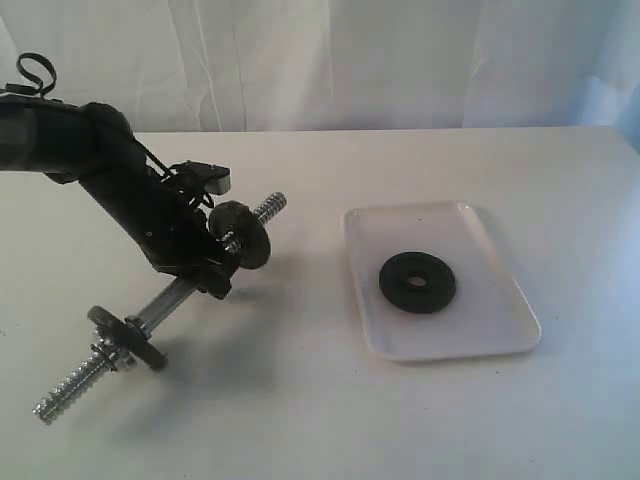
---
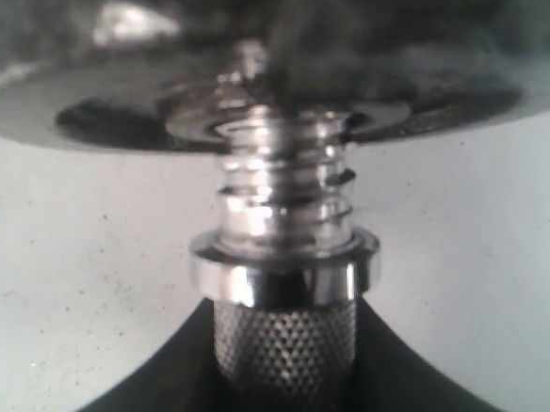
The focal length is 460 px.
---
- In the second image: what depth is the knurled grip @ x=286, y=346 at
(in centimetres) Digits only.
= 7.3
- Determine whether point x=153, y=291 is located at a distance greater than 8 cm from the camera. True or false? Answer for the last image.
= true
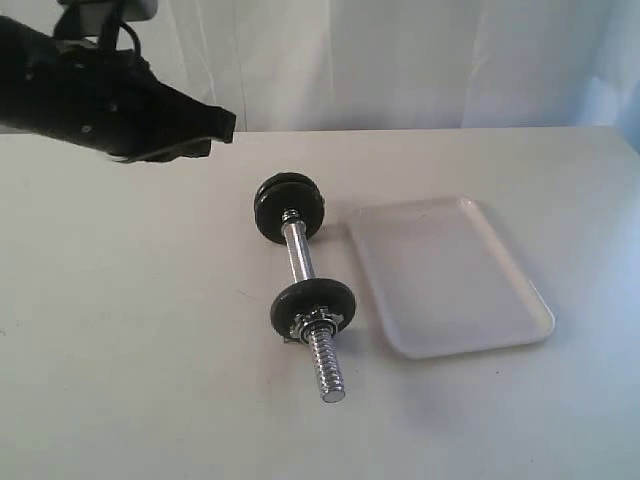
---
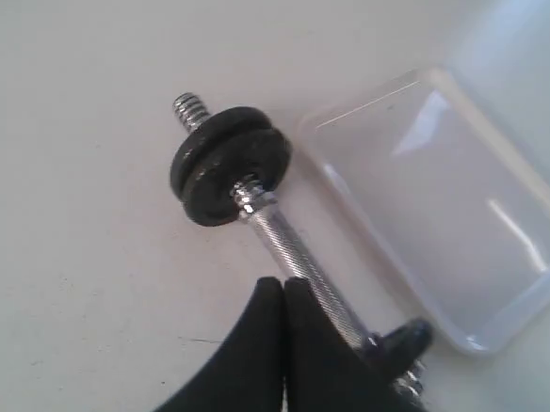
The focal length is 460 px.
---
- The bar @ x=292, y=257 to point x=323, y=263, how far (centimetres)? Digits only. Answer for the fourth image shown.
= 5.6
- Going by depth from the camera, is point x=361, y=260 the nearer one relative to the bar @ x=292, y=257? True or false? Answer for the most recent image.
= false
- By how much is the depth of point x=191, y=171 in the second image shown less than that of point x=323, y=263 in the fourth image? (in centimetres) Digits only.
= 25.1
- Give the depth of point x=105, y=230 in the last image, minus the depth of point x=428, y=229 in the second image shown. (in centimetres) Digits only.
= 21.2
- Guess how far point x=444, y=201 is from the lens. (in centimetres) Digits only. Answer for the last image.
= 43.5
